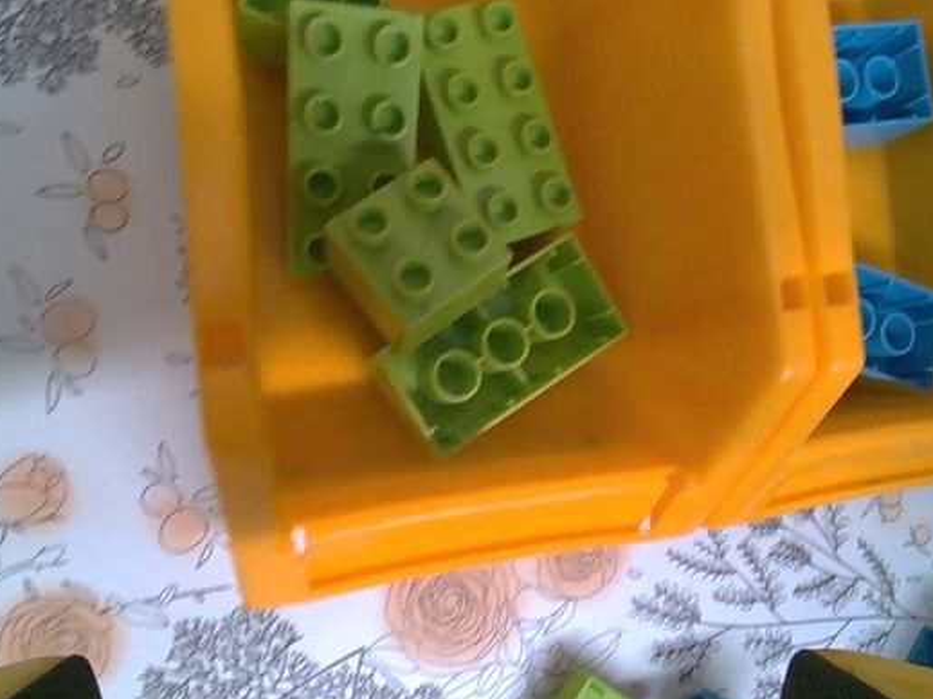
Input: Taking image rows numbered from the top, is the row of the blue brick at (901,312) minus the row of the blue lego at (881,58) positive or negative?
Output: Positive.
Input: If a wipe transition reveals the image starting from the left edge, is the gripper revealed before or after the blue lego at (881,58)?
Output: Before.
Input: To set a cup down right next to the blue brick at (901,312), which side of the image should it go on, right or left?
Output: Right.
